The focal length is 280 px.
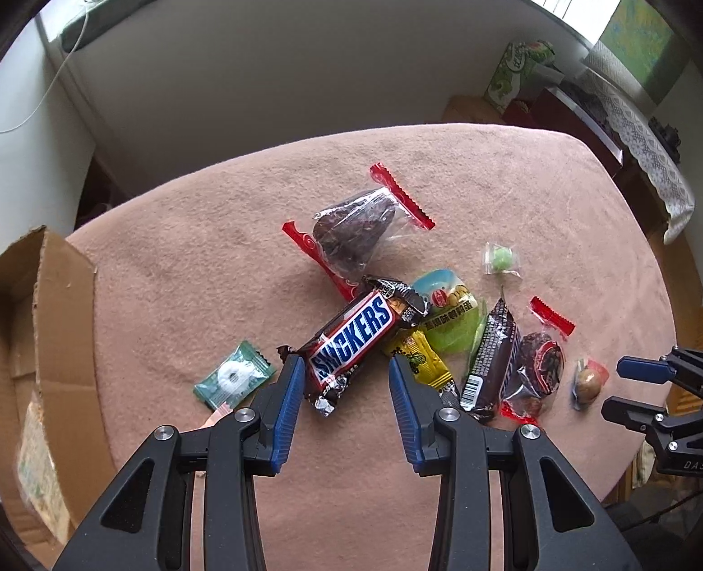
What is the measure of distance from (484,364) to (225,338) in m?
0.145

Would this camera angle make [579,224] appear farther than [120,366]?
Yes

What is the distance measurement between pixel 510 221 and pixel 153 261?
271mm

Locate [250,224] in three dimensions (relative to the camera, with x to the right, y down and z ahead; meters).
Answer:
(-0.066, -0.040, 0.171)

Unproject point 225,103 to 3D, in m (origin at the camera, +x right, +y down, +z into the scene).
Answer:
(-0.273, -0.403, 0.468)

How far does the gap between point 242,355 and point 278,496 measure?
0.275 feet

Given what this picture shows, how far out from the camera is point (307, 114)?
59.4 cm

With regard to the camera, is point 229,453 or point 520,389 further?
point 520,389

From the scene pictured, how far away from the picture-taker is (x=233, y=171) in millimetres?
184

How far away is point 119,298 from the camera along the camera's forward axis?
14.3 centimetres

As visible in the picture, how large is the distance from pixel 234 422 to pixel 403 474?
4.29 inches

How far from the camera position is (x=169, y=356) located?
5.39 inches

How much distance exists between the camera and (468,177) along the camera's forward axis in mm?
206

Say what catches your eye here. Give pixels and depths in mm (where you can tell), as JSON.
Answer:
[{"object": "green mint packet", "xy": [233, 375], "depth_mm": 135}, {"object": "pink table cloth", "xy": [194, 271], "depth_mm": 156}, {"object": "wrapped cracker pack", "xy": [36, 460]}, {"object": "open cardboard box", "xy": [50, 352]}, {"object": "green candy", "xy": [502, 257], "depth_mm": 168}, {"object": "dark date pack", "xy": [354, 228], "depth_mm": 143}]

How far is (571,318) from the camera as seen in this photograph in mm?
173

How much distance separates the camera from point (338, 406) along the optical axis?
0.459ft

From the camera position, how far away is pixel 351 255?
0.144 m

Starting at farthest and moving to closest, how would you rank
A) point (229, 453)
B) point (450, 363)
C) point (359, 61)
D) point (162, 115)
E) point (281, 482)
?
point (359, 61)
point (162, 115)
point (450, 363)
point (281, 482)
point (229, 453)
